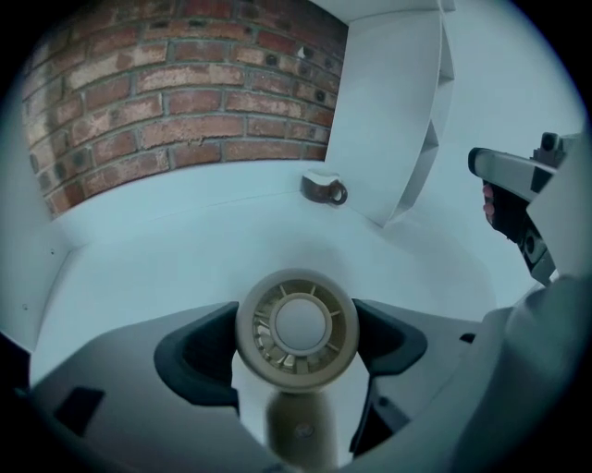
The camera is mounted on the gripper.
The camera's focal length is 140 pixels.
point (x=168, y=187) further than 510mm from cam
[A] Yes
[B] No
B
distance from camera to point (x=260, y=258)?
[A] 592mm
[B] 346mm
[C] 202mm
C
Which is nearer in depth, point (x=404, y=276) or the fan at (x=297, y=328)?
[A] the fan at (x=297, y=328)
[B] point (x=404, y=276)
A
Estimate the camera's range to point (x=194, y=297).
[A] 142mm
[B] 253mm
A
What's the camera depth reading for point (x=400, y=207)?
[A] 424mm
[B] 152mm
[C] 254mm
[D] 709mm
A
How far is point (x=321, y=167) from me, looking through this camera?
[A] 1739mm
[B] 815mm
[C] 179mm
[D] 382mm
D
